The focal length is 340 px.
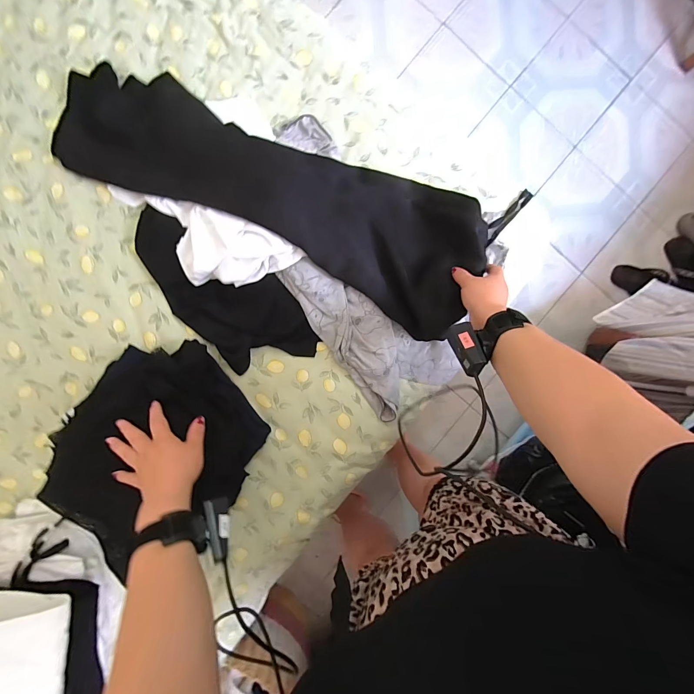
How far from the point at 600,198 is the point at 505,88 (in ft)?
1.534

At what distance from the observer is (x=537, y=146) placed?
1074mm

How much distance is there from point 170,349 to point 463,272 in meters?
0.493

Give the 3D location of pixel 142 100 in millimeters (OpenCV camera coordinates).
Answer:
(-330, -398, 546)

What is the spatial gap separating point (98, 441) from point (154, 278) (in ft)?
0.872

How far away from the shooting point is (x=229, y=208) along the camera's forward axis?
0.518m

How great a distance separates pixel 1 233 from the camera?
550 millimetres

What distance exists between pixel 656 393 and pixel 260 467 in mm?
900

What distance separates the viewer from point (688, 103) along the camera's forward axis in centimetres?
106.3

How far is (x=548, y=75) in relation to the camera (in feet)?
3.480

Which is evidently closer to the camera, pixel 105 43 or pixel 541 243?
pixel 105 43

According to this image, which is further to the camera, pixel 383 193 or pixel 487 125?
pixel 487 125

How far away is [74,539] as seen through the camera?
52.2 centimetres

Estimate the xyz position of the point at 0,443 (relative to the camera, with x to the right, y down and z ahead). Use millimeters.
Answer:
(-576, 160, 562)

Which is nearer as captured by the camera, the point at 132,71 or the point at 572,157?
the point at 132,71

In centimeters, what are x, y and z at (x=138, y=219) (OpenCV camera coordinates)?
(-33.9, -20.7, 54.9)

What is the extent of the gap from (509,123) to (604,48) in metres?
0.401

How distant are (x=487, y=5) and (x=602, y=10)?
1.170ft

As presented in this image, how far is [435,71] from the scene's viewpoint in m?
1.054

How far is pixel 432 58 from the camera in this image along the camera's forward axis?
105.9cm

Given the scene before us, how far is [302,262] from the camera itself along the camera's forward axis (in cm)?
52.6
